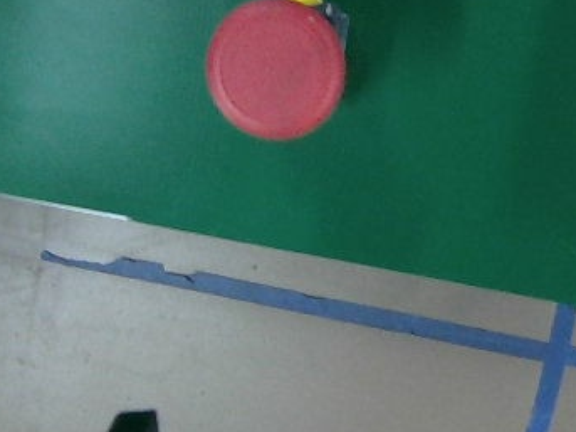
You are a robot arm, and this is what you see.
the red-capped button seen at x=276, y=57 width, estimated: 4cm
